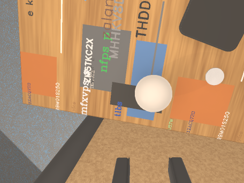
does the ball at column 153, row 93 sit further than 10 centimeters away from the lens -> yes
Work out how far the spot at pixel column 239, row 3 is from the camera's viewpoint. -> Around 21.4 centimeters.
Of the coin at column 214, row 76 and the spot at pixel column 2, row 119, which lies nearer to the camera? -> The nearer one is the coin at column 214, row 76.
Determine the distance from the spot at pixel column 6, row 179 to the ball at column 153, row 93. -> About 183.3 centimeters.
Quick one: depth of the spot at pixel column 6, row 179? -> About 164.1 centimeters.
